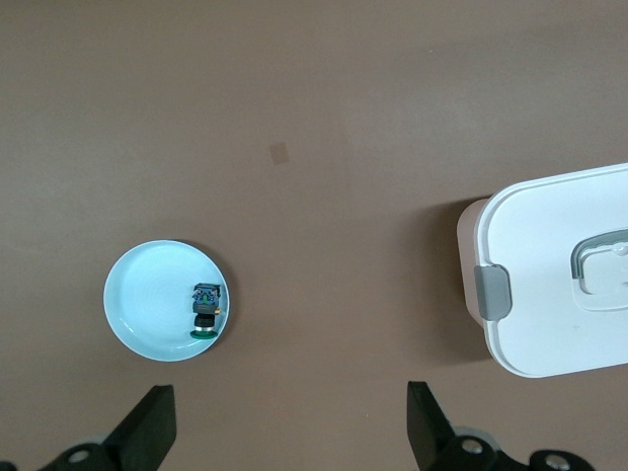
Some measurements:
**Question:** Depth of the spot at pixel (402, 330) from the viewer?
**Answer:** approximately 60.9 centimeters

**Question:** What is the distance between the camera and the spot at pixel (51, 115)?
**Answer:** approximately 56.6 centimeters

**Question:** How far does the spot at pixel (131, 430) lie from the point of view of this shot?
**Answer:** approximately 11.6 centimeters

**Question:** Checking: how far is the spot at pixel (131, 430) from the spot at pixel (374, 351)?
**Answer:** approximately 53.3 centimeters

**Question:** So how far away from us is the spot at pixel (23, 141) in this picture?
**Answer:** approximately 57.0 centimeters

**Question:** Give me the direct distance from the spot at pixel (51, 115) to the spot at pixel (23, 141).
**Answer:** approximately 5.5 centimeters

